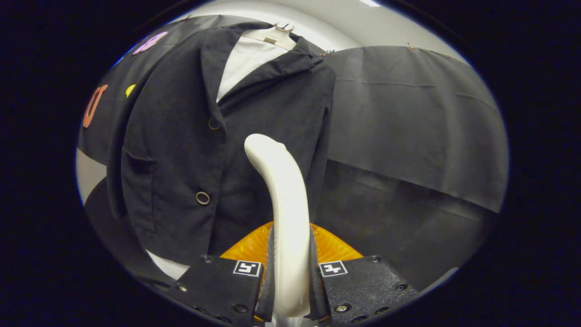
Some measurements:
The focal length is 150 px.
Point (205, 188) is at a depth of 17.4 cm.
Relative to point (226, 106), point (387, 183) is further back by 18.4 cm.
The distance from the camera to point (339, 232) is 44.1 cm.
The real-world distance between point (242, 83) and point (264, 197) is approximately 20.2 cm.
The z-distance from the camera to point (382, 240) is 33.5 cm.
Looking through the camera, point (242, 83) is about 17.1 cm away.
